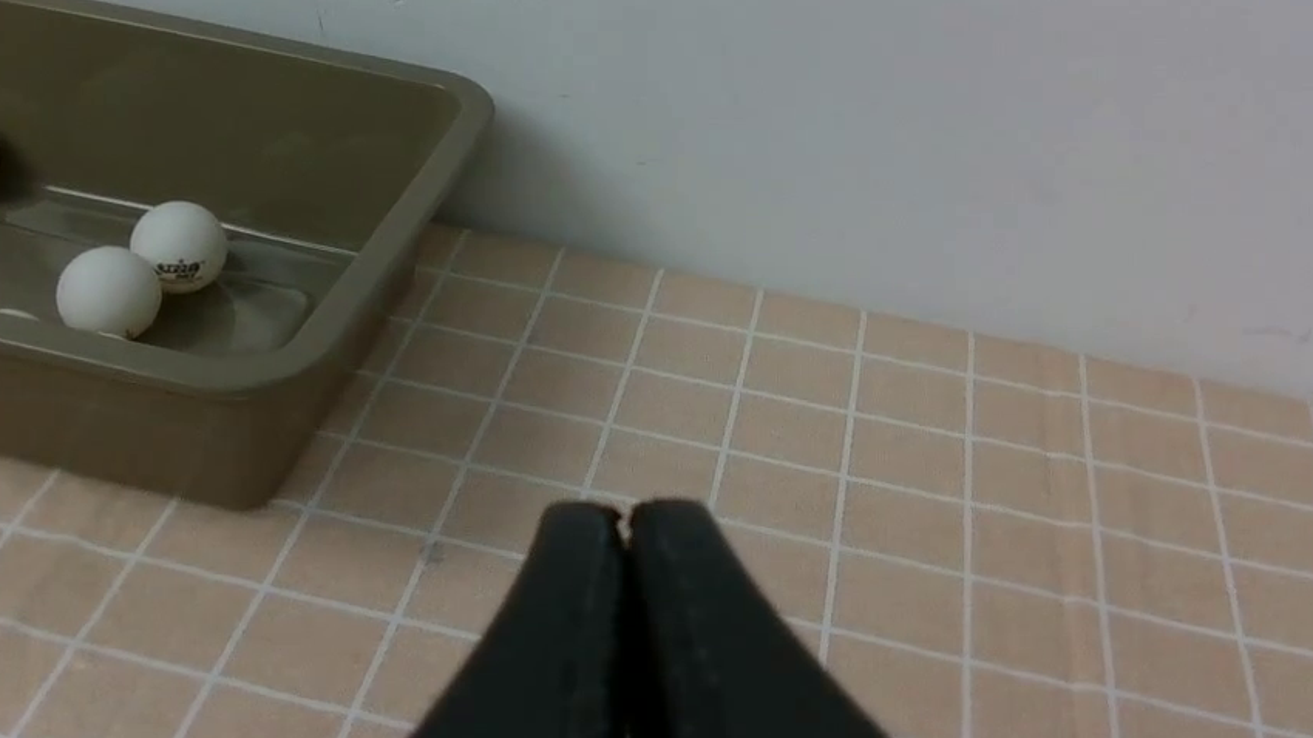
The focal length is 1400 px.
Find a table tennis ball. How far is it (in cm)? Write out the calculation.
Location: (105, 291)
Edge pixels: (59, 281), (161, 299)
Apparent span = sqrt((161 - 59)^2 + (299 - 281)^2) = 104 px
Actual span ≈ 4.0 cm
Depth = focal length * actual span / apparent span = 1400 * 4.0 / 104 = 53.8 cm
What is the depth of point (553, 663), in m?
0.09
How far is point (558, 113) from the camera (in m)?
0.64
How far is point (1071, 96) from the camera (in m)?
0.57
